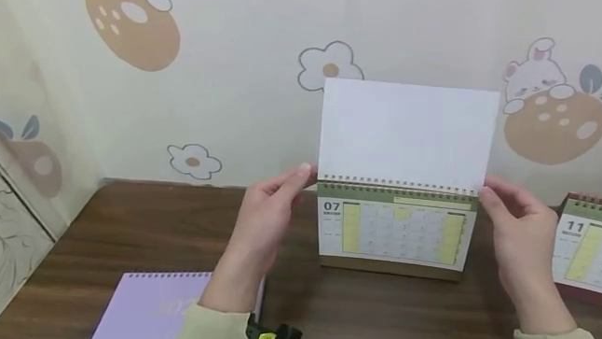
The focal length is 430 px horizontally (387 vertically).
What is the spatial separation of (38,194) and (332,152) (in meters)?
0.428

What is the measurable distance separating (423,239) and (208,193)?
14.68 inches

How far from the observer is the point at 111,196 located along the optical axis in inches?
30.10

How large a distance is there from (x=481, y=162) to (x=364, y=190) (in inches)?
5.44

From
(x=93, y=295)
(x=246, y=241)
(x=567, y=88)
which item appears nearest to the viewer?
(x=246, y=241)

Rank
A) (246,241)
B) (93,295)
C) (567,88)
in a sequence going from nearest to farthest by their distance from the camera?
1. (246,241)
2. (567,88)
3. (93,295)

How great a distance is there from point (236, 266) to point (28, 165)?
1.196 ft

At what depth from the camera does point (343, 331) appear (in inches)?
21.04

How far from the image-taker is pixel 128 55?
0.607 meters

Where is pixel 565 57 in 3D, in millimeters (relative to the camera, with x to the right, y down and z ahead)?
(319, -150, 492)

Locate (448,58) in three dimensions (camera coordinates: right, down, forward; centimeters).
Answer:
(18.3, -15.2, 52.1)

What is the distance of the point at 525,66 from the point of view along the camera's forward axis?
51.6 cm

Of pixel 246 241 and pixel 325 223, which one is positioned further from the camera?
pixel 325 223

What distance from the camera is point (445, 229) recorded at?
1.669 ft

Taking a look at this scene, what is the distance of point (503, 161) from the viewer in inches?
24.66

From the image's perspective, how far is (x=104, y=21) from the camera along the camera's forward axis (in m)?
0.575

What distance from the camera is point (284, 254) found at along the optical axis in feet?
2.122

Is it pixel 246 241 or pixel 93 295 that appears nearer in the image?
pixel 246 241

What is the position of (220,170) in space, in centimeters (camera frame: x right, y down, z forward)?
(-12.9, 0.2, 72.6)

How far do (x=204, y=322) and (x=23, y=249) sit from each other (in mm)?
366

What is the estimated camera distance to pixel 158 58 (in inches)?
23.38

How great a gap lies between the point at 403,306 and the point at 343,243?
0.117 metres
